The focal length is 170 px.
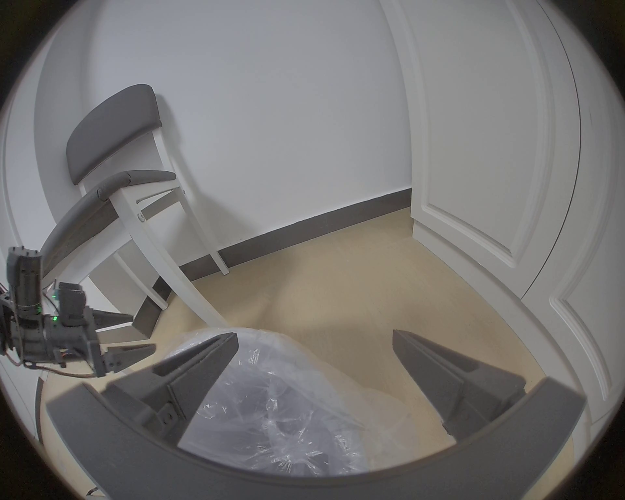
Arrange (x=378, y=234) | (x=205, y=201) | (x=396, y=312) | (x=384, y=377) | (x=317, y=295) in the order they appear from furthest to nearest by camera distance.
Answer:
(x=378, y=234)
(x=205, y=201)
(x=317, y=295)
(x=396, y=312)
(x=384, y=377)

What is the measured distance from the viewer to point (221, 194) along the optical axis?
0.54 m

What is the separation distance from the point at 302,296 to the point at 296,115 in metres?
0.57

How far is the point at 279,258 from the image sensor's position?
2.152 feet

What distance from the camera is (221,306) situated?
1.682 feet

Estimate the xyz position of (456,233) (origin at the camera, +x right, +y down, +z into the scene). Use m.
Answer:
(0.360, -0.043, 0.341)

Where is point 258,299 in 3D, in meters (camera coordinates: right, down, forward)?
(-0.171, 0.156, 0.508)

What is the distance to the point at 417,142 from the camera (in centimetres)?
35.6

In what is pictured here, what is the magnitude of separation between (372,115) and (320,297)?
65.6cm

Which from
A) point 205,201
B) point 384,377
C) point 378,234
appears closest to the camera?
point 384,377

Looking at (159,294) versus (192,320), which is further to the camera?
(159,294)

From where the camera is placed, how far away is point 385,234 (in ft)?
2.02

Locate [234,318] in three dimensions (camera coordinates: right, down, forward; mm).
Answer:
(-237, 206, 462)

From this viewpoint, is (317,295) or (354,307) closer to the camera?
(354,307)

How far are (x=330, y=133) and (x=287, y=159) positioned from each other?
17.4 centimetres

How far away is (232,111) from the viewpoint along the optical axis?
15.79 inches

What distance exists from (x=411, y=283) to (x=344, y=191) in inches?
16.42

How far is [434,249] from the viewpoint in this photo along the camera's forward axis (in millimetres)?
466

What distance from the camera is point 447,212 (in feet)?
1.17

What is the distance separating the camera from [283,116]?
0.45 metres

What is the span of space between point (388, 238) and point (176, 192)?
750mm

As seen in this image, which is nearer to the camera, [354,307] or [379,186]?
[354,307]

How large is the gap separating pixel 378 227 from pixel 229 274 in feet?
2.12
